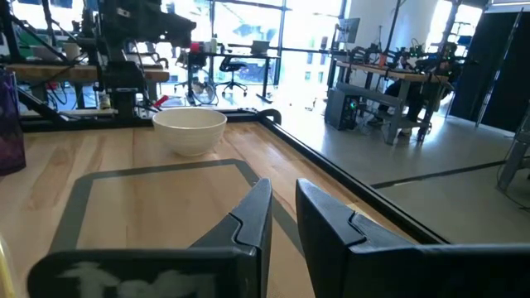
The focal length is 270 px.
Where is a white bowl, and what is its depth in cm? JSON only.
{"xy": [179, 120], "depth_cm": 62.1}
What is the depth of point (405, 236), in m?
0.37
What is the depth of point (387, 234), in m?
0.06
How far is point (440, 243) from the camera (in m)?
0.34
